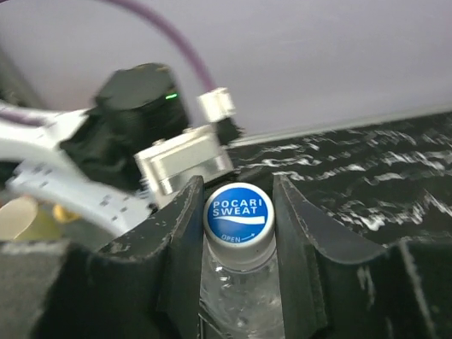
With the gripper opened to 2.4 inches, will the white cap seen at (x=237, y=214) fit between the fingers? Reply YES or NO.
YES.
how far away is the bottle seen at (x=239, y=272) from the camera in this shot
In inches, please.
5.5
